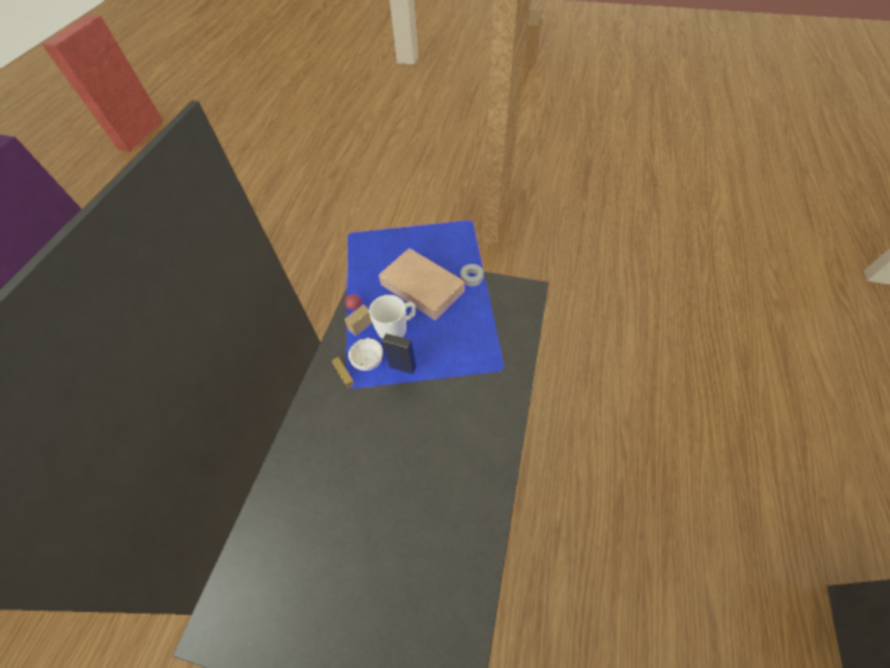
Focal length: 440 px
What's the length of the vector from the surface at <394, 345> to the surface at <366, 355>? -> About 15.1 cm.
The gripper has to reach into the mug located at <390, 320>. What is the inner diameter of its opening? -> About 8.2 cm.
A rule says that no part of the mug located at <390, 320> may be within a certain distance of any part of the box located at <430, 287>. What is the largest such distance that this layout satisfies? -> About 2.6 cm.
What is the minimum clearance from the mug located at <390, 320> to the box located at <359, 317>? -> About 1.7 cm.
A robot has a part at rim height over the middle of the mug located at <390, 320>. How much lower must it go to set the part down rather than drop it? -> About 8.8 cm.
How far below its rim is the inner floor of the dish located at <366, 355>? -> About 2.8 cm.
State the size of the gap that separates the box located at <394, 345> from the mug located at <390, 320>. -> About 4.7 cm.
